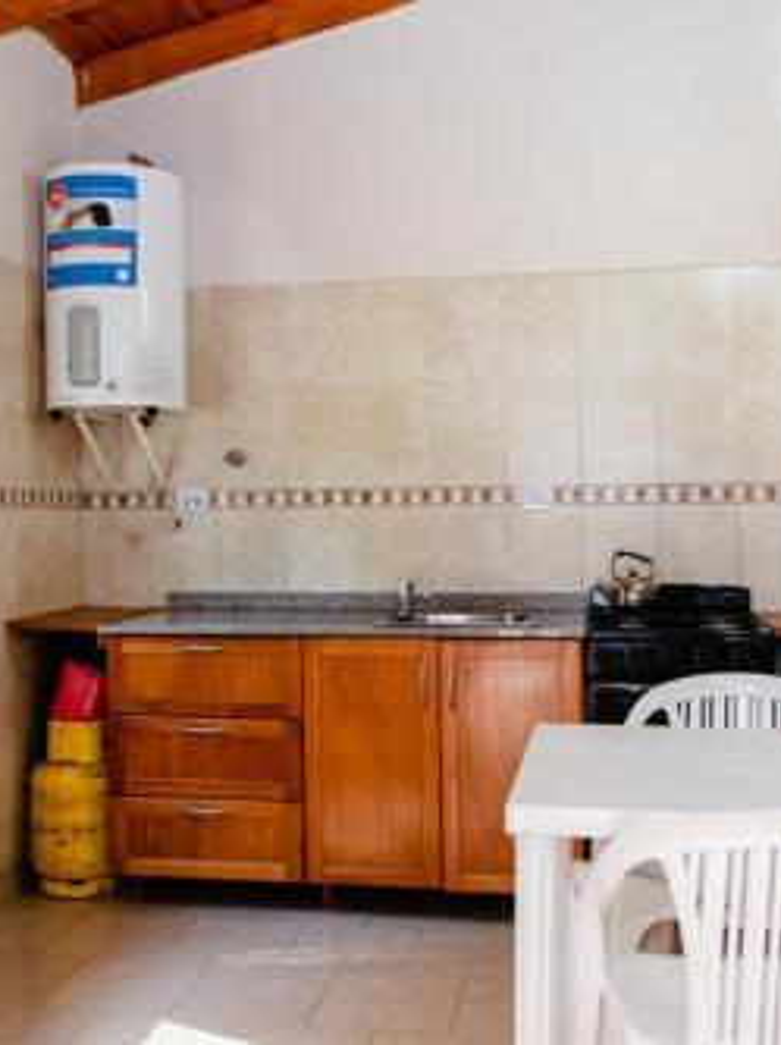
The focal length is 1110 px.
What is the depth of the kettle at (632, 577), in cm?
368.2
